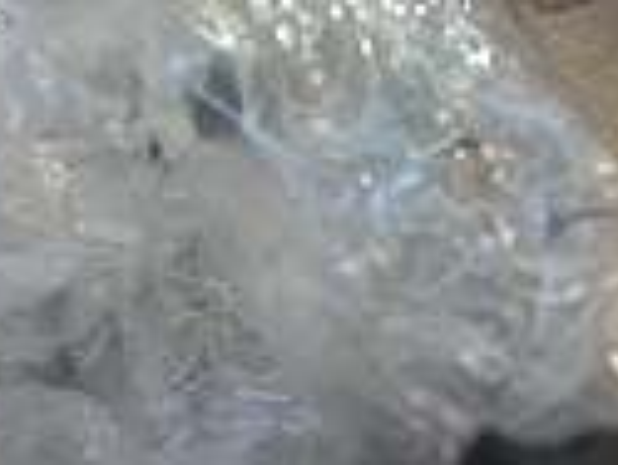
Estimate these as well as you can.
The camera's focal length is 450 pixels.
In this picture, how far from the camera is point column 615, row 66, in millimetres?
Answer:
Close to 1050 millimetres.
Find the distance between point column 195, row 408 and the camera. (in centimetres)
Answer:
About 18.5 centimetres from the camera.
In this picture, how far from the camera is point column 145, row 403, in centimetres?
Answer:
Point column 145, row 403 sits about 18.8 centimetres away.
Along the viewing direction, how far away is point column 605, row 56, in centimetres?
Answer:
Around 106.7 centimetres.
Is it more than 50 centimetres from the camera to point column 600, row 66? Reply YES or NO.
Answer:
YES
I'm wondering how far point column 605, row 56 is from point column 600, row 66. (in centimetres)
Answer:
About 3.7 centimetres, straight-line.
